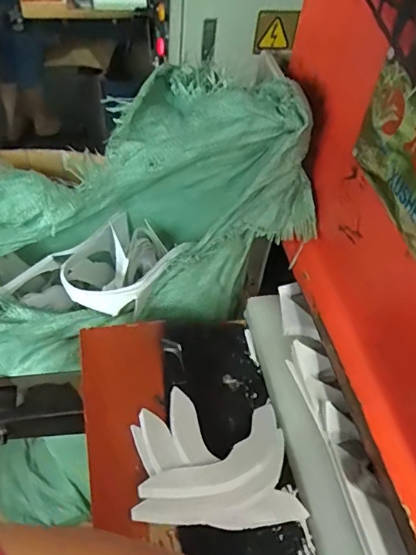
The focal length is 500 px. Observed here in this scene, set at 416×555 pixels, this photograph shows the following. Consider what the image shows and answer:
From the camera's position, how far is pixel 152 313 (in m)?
0.69

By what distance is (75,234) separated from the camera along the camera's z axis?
770 millimetres

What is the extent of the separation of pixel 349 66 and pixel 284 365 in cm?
33.1

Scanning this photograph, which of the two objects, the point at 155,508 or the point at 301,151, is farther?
the point at 301,151

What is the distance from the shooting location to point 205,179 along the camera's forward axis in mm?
661

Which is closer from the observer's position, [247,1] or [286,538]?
[286,538]

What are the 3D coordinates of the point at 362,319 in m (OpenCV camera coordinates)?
(0.170, 0.047, 0.550)

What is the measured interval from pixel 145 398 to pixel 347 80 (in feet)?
1.33

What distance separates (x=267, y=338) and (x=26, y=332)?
322 mm

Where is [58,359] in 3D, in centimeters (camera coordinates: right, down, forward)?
(-22.8, 12.5, 74.3)

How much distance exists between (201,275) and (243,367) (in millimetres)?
132

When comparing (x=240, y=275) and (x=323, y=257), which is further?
(x=240, y=275)

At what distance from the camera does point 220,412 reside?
0.57m

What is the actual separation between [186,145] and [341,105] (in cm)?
17.3

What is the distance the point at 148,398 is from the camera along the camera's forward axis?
562mm

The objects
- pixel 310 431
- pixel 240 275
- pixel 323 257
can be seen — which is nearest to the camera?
pixel 310 431

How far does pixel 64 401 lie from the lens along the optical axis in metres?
0.58

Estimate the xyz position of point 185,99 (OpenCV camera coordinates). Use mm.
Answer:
(-27, -211, 622)

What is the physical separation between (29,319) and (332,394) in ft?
1.29

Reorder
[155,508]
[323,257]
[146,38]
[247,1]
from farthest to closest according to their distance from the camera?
[146,38] → [247,1] → [323,257] → [155,508]

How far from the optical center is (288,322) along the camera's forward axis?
2.059ft

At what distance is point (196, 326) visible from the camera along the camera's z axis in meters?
0.65

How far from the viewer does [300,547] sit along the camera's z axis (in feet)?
1.57
